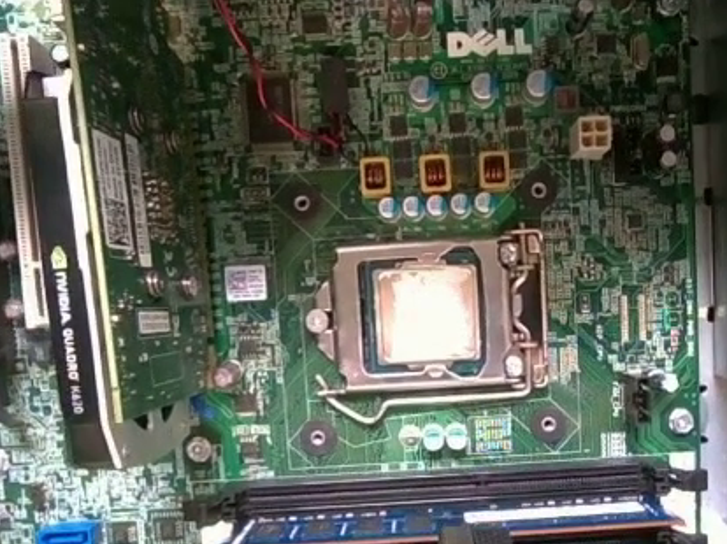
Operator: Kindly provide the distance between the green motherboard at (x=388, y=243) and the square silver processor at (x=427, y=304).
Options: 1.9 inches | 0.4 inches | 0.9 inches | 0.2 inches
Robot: 0.9 inches
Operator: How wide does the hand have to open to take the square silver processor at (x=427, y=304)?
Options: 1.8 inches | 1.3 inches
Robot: 1.3 inches
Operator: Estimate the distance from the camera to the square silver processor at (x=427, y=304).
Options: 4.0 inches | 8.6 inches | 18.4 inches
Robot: 8.6 inches
